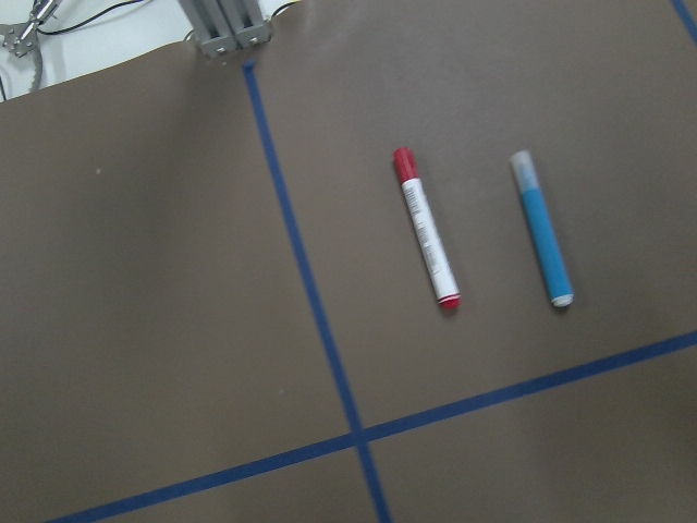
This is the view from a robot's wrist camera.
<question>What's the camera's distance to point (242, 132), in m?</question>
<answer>It's 0.47 m away.</answer>
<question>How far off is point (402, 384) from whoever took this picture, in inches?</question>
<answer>The camera is 16 in from point (402, 384).</answer>
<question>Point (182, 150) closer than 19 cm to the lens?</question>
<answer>no</answer>
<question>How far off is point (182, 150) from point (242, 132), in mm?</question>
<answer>Just about 58 mm.</answer>
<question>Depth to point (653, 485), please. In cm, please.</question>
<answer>Somewhere near 36 cm.</answer>
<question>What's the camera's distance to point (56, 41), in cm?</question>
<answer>Approximately 65 cm.</answer>
